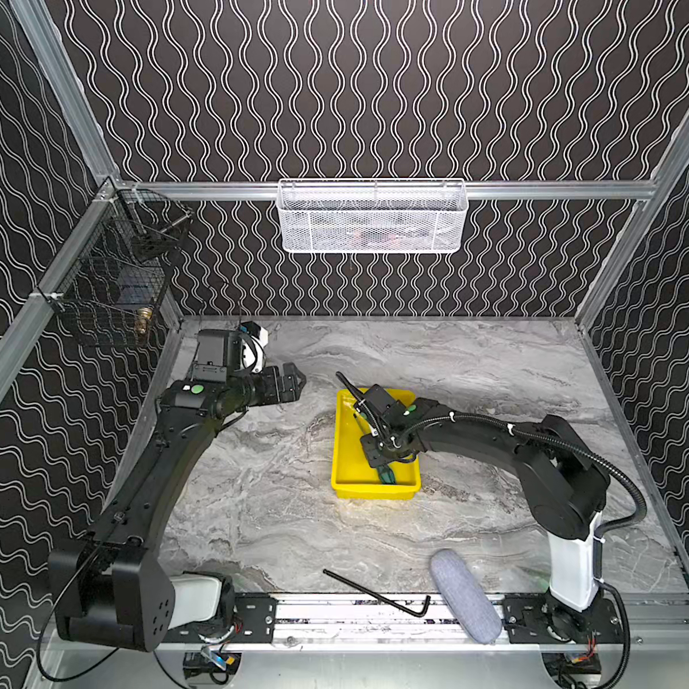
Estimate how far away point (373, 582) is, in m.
0.803
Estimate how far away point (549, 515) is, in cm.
51.5
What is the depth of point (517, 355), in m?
1.153
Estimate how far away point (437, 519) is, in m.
0.878
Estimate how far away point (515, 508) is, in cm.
89.2
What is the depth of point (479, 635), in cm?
72.4
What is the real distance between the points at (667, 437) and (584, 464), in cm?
55.8
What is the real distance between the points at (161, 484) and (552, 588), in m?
0.587
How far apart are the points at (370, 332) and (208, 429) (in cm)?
70.7
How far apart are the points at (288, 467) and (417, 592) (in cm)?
36.2
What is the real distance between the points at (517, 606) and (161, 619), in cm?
61.1
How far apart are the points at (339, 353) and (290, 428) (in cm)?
25.3
